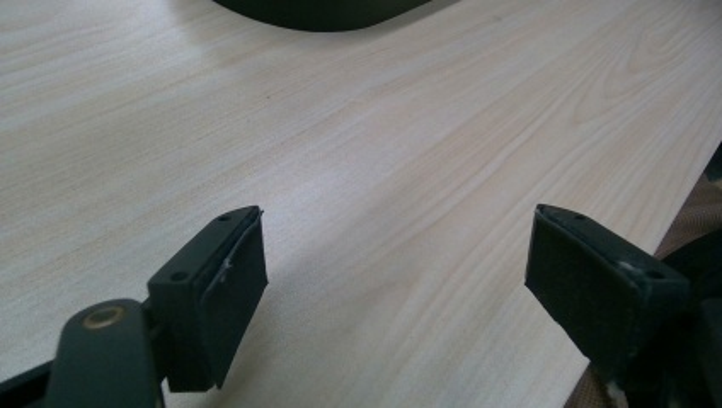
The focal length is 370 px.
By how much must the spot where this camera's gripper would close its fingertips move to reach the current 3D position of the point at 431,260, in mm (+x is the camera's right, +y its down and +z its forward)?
(18, 15, 33)

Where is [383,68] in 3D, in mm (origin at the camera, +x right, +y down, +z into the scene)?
(11, -68, 184)

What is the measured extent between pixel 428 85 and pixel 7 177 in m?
0.171

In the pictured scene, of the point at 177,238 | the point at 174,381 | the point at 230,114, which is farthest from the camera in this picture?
the point at 230,114

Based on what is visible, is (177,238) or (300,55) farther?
(300,55)

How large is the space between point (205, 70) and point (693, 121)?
0.295 m

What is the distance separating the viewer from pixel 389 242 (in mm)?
145

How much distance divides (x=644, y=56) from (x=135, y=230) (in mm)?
327

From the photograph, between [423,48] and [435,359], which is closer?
[435,359]

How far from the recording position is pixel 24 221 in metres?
0.114

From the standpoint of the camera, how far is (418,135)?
0.172 meters

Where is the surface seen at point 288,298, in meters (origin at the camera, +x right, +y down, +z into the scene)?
(-0.025, 0.032, 0.126)

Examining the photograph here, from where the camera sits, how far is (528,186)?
177 mm

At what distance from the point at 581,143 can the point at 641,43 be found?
0.439ft

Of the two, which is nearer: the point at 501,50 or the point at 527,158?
the point at 527,158

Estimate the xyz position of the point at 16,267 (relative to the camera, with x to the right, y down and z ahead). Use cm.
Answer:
(-10.2, 1.9, 10.9)

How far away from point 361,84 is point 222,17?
71mm

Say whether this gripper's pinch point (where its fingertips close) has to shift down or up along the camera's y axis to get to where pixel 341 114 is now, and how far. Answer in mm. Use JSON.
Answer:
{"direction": "up", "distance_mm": 48}

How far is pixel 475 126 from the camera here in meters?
0.184

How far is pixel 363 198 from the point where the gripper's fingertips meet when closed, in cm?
3.9

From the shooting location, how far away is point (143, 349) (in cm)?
5.5

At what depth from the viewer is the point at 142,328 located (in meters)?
0.059

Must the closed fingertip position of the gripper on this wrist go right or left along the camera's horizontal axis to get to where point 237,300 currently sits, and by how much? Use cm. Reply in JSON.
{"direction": "left", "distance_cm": 3.7}

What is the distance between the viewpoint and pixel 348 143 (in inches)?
6.27

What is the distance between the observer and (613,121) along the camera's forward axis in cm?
21.7

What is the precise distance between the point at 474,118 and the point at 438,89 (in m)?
0.023

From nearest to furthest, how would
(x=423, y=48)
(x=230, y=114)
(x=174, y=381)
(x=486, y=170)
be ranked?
(x=174, y=381), (x=230, y=114), (x=486, y=170), (x=423, y=48)
